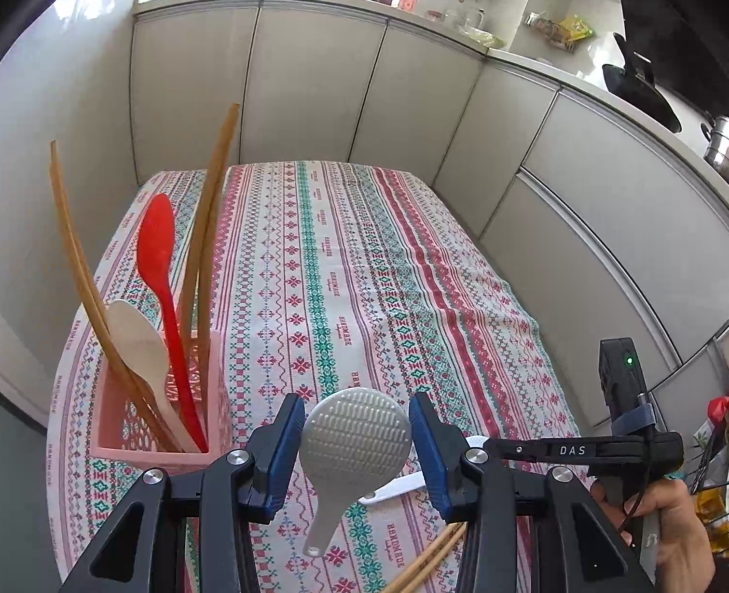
- does the surface at (149, 355) sit further than 3 in away from the lens
Options: No | Yes
- Yes
- Which of the two, the surface at (572, 228) or the surface at (277, 192), is further from the camera?
Options: the surface at (277, 192) | the surface at (572, 228)
- the surface at (572, 228)
- please estimate depth for the surface at (411, 143)
Options: 41.8 in | 20.7 in | 5.1 in | 10.3 in
- 41.8 in
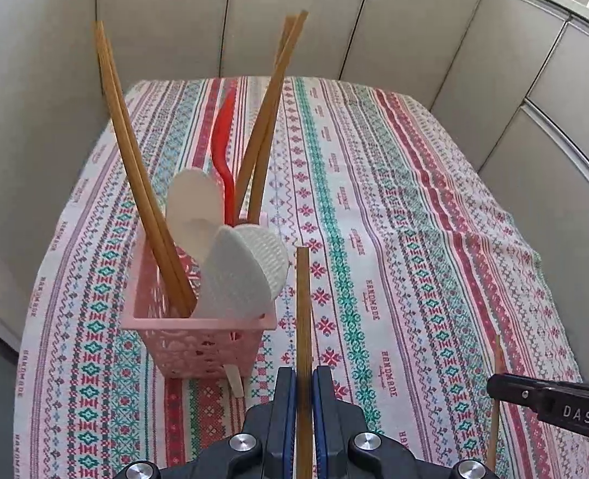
- does the surface at (544, 72) sit further than 60 in away from the lens
Options: Yes | No
- No
- Which of the two, the surface at (266, 201) or the surface at (251, 324), is further from the camera?
Options: the surface at (251, 324) | the surface at (266, 201)
- the surface at (266, 201)
- please estimate depth for the surface at (277, 219)
Options: 6.5 in | 9.6 in | 14.0 in
- 14.0 in
